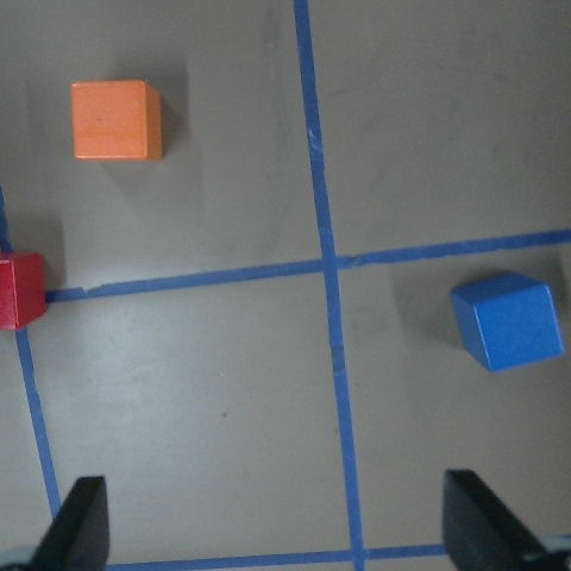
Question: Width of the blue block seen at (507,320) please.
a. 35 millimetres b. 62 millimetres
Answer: b.

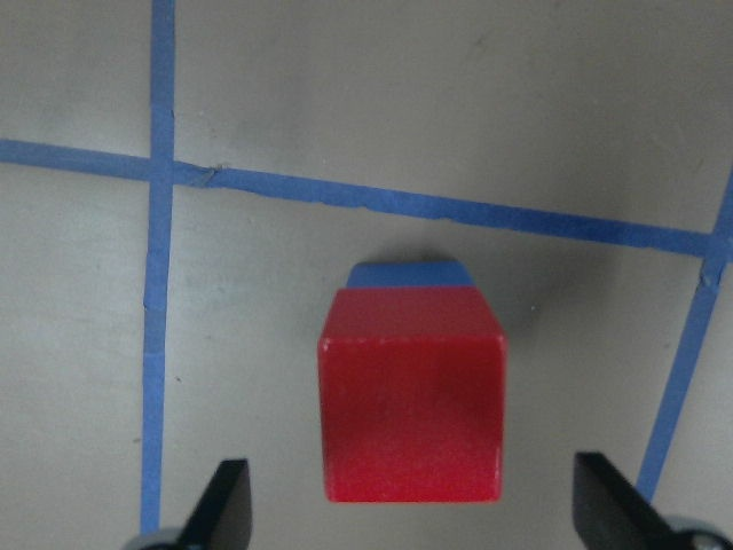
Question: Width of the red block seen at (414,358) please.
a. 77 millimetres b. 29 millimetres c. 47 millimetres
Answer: c.

